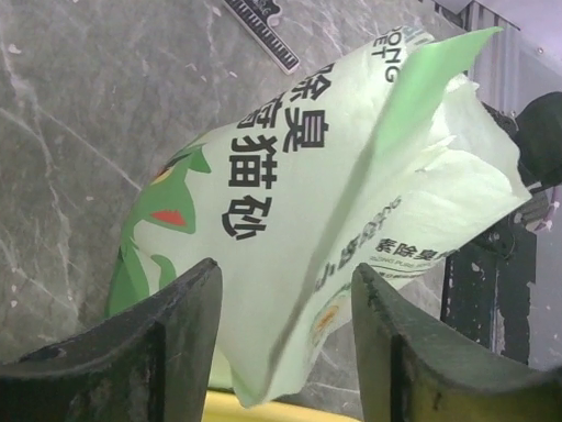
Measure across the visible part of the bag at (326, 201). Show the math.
Actual size ≈ 13.4 cm
Edge pixels: (252, 112), (398, 287)
Size in pixels = √((398 - 252)² + (287 - 112)²) = 228 px
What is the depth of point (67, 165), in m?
0.375
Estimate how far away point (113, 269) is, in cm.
36.4
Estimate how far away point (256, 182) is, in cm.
22.6
